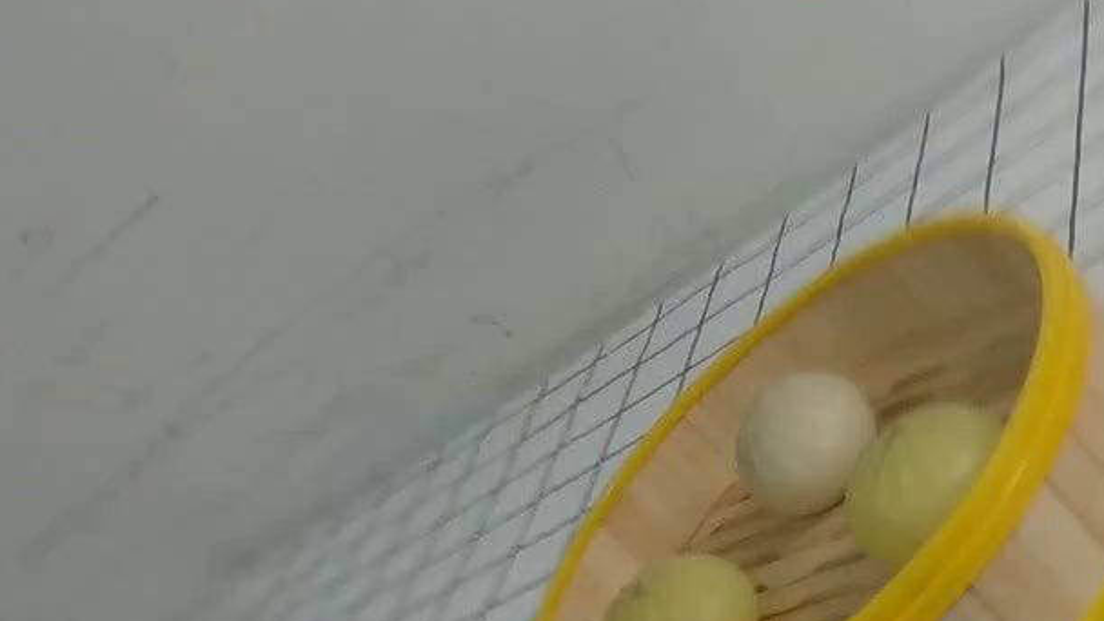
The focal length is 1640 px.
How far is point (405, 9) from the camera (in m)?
0.743
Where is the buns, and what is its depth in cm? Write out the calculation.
Location: (807, 440)
Edge pixels: (763, 506), (840, 377)
Apparent size = √((840 - 763)² + (506 - 377)²) = 150 px
True size ≈ 4.7 cm
Distance = focal length × true size / apparent size = 1640 × 4.7 / 150 = 51.4 cm
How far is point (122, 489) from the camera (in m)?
0.957
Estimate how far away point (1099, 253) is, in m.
0.562
